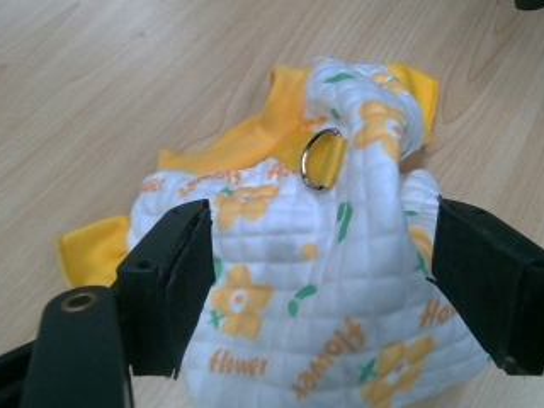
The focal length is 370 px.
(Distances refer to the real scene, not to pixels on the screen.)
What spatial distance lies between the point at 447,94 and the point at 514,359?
20.5 cm

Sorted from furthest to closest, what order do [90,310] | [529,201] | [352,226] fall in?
1. [529,201]
2. [352,226]
3. [90,310]

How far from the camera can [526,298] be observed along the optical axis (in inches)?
2.57

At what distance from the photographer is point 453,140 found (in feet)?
0.724

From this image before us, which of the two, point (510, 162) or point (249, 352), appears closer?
point (249, 352)

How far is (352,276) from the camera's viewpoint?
114 millimetres

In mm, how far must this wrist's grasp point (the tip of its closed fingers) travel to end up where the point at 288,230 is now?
33

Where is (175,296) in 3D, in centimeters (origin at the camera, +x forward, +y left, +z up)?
(7.5, 1.9, -1.9)

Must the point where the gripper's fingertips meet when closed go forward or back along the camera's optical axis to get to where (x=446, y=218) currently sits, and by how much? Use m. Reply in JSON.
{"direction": "back", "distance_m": 0.023}

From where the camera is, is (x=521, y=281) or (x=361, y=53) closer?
(x=521, y=281)

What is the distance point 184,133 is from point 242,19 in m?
0.101

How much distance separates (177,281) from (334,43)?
22.7 centimetres

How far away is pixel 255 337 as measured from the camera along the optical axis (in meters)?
0.142

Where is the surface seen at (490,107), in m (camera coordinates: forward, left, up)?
(0.228, -0.139, 0.061)

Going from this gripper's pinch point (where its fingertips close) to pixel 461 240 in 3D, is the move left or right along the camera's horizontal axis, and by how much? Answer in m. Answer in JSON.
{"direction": "right", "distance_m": 0.030}

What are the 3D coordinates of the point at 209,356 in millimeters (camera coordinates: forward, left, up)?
(151, 25, -62)

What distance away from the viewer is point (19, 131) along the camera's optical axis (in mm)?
238

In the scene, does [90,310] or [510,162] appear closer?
[90,310]

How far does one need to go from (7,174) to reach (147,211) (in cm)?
11.0

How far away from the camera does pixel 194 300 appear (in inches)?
3.45

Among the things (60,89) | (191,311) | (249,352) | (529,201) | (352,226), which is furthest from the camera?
(60,89)

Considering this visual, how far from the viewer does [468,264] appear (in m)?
0.081

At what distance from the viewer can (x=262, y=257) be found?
0.492 feet

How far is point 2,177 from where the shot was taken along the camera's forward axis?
225 millimetres

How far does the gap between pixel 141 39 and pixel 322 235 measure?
0.685ft

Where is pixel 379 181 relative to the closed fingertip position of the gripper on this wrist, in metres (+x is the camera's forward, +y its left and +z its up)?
(0.002, -0.020, 0.015)

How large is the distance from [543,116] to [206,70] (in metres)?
0.219
